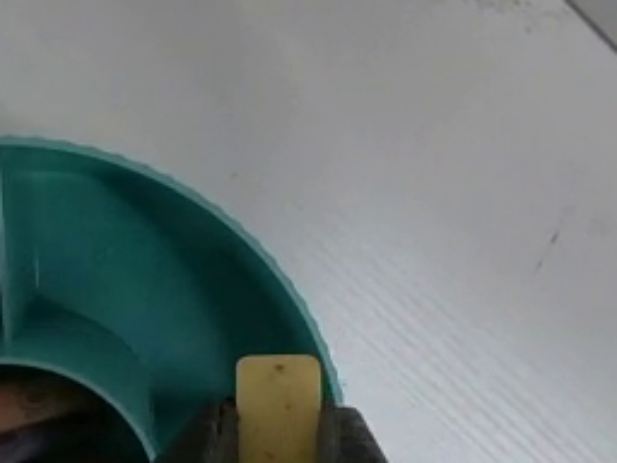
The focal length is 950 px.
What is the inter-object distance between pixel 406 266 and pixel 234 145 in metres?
0.07

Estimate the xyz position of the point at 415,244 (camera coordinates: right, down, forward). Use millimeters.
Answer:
(36, 5, 319)

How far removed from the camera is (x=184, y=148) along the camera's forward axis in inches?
11.95

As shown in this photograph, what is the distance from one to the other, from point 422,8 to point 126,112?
0.337 feet

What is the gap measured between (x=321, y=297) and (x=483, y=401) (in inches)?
2.69

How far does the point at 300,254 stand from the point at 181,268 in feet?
0.17

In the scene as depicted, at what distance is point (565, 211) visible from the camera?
329 mm

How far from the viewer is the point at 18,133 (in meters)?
0.29

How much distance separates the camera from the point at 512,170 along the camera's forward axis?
0.33 m

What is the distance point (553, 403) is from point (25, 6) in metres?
0.22

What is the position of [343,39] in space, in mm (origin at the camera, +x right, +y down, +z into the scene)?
(11, -62, 313)

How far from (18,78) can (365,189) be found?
0.11 meters

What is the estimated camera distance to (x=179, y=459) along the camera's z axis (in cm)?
11.3

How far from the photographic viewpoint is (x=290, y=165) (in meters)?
0.31

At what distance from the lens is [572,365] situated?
0.33m

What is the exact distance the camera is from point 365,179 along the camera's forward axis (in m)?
0.32

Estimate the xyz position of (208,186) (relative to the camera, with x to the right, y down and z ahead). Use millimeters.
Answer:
(-32, -14, 305)

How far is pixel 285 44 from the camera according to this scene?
0.31 metres
